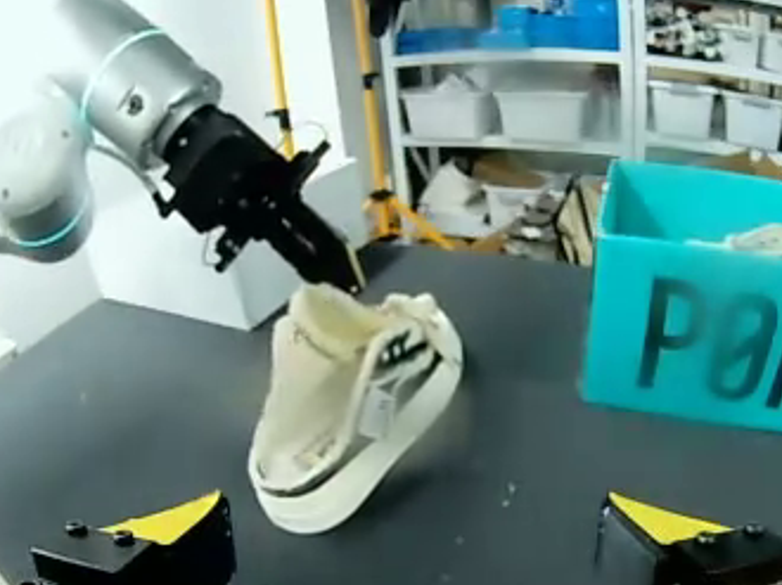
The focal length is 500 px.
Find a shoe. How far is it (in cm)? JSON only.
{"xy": [361, 377], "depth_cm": 35.2}
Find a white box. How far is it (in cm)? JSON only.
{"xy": [683, 105], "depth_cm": 175.6}
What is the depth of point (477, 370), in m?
0.483
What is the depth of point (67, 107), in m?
0.291
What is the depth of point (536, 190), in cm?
234.7
